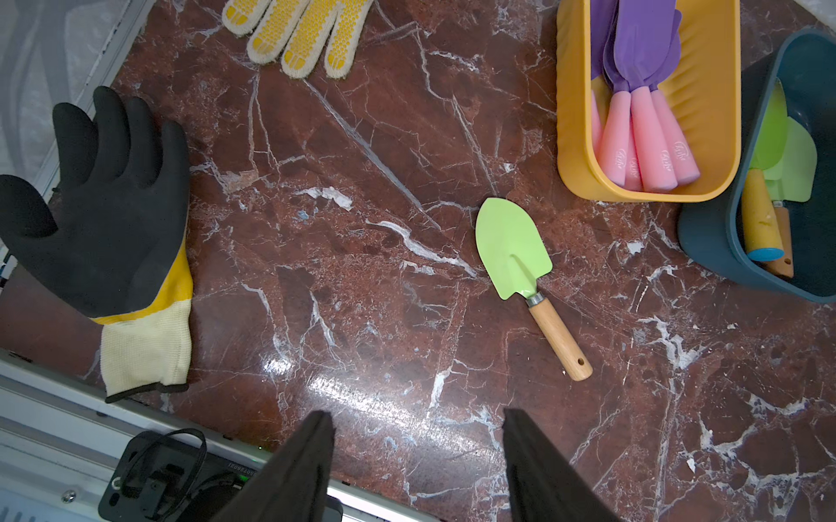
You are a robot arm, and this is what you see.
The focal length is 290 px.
How far is the yellow dotted glove near (x=299, y=31) displaced sideways from the gripper fingers? Roughly is fine. Answer in a sentence. In the left-right direction, the yellow dotted glove near (x=299, y=31) is displaced from the claw by 11 cm left.
In the wrist camera image, what side-to-side and up-down translation aligns the tool tip with the black glove near (x=107, y=203)? Roughly is fine. Answer in a sentence. The alignment correction needed for the black glove near (x=107, y=203) in the gripper frame is 25 cm left and 2 cm up.
Which direction along the image's vertical axis must the gripper shift to point at the yellow dotted glove near (x=299, y=31)? Answer in a sentence. In the wrist camera image, pointing straight at the yellow dotted glove near (x=299, y=31) requires the gripper to move up.
tcp to the black glove near (x=107, y=203) along the approach axis, how far
Roughly is fine. Answer in a sentence. To be level with the black glove near (x=107, y=203), the gripper must still advance 17 cm.
